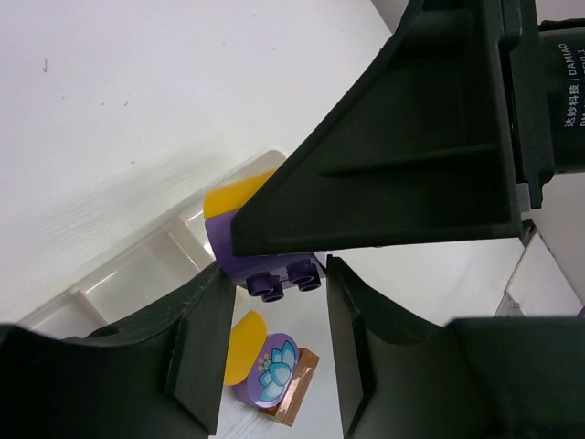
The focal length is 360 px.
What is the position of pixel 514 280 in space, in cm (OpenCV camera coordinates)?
(37.3, 10.3, 60.8)

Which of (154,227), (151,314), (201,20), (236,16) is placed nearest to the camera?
(151,314)

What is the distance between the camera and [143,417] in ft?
0.213

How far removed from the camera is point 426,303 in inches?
18.77

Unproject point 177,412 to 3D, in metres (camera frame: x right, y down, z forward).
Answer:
(-0.026, 0.042, 0.077)

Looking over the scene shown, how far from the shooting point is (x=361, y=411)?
0.072 meters

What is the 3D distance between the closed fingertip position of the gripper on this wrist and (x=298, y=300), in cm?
23.3

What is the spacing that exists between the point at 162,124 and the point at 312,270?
286 millimetres

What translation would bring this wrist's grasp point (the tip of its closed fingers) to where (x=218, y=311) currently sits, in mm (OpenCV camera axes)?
(-18, 11, -35)

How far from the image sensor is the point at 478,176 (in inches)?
3.93

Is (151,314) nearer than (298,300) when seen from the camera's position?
Yes

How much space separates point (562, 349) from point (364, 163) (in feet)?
0.262

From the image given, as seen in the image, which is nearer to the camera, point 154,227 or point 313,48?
point 154,227

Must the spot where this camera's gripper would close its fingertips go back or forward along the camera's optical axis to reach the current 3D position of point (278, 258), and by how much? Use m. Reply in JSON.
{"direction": "back", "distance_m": 0.029}

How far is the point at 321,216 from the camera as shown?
109 mm

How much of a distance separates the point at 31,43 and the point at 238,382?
0.337 meters

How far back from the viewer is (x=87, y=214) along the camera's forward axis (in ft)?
0.953

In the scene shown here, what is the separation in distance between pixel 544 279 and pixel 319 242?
2.378 feet

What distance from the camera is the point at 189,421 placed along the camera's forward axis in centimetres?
8.5

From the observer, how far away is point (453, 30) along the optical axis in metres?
0.102

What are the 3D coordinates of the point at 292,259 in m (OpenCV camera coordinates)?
(-0.001, 0.013, 0.121)

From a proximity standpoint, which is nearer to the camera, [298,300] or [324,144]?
[324,144]

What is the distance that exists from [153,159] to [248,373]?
0.688 ft

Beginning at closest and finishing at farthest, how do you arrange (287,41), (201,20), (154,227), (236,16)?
1. (154,227)
2. (201,20)
3. (236,16)
4. (287,41)

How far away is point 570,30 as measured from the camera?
127 mm

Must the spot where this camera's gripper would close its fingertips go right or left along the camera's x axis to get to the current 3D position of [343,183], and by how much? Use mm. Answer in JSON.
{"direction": "right", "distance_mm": 21}

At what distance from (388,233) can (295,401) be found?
0.257 meters
